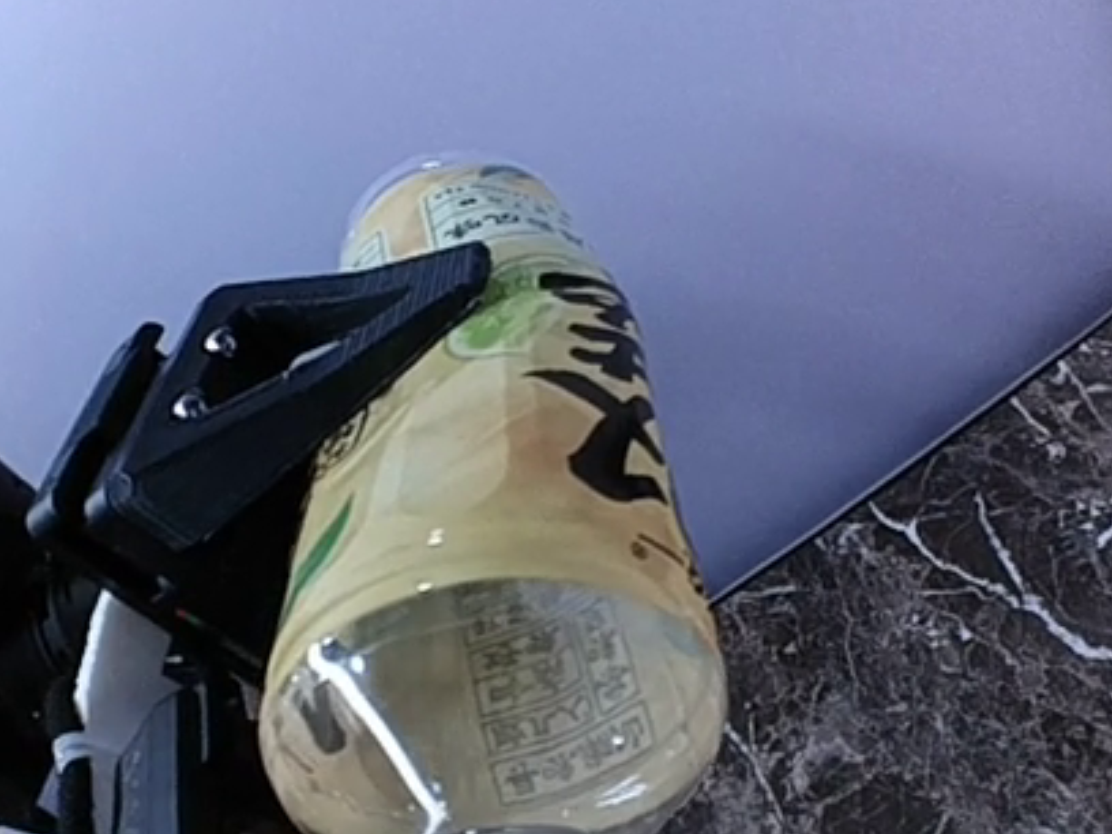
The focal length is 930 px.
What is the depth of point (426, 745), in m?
0.106
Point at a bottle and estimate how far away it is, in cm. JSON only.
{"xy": [494, 707], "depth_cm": 10.6}
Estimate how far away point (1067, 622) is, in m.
0.424
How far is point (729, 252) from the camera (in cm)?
51.3
